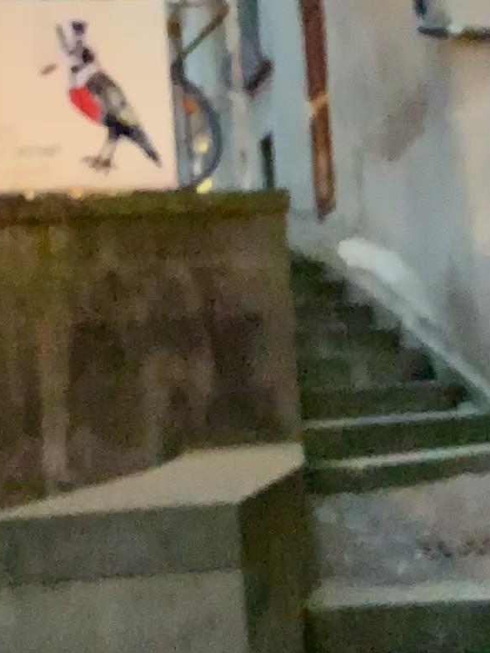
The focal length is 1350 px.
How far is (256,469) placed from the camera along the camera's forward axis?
3309 millimetres

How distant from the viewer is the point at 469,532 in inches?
181

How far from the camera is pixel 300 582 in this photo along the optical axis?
347cm

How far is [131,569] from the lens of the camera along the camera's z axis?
2.42m
